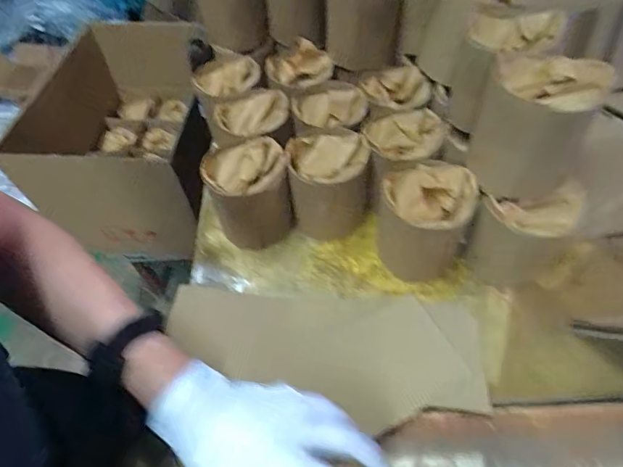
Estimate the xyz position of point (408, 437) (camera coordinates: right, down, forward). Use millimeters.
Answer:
(101, 212, 422)

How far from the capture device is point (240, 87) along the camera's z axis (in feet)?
2.185

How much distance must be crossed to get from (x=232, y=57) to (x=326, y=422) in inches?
23.99

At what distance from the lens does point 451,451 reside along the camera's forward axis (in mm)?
411

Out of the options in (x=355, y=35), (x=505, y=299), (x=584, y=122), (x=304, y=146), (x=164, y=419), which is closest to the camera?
(x=164, y=419)

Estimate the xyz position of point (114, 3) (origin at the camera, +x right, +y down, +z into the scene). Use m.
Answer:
(-0.914, -1.067, 1.886)

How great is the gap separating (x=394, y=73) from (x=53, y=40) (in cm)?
207.8

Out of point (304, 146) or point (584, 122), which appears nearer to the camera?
point (584, 122)

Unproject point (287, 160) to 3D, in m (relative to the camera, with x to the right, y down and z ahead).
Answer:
(-0.031, -0.093, 0.517)

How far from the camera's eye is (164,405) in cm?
31.5

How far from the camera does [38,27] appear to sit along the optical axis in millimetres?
2013

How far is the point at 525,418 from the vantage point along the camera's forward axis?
42.5 centimetres

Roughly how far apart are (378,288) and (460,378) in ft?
0.464

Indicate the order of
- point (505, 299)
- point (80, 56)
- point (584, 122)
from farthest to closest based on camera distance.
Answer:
point (80, 56)
point (505, 299)
point (584, 122)

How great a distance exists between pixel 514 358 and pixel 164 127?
106.2cm

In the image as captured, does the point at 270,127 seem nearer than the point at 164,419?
No

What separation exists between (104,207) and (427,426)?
0.901 meters

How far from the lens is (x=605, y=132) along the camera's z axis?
0.506 meters

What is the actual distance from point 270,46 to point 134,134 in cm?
60.9

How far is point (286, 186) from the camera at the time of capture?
1.701ft

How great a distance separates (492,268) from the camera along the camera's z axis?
0.531 m

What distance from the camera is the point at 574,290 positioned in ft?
1.677

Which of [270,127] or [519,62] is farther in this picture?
[270,127]
